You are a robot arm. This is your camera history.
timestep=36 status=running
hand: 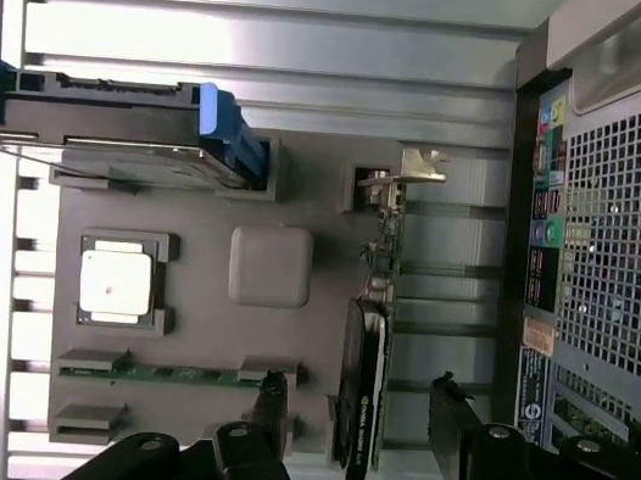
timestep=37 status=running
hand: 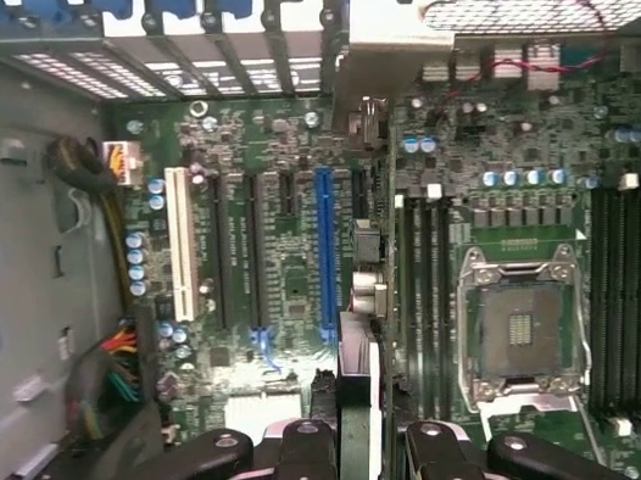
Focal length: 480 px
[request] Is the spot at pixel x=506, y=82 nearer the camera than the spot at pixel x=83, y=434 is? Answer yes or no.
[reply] no
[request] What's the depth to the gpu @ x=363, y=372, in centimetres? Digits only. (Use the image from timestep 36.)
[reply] 23.5
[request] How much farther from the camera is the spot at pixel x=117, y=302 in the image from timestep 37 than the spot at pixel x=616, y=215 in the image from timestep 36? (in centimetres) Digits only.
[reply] 7.0
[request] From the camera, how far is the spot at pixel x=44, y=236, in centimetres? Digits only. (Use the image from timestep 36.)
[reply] 31.8
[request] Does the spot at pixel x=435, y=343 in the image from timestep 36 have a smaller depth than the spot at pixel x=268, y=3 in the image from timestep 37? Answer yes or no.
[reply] no
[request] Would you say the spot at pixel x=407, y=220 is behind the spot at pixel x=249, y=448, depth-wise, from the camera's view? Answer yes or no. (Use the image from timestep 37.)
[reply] yes
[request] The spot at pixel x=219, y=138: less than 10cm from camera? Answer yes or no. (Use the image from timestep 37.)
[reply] no
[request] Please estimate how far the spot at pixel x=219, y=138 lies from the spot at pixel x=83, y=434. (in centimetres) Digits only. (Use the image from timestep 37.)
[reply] 16.6
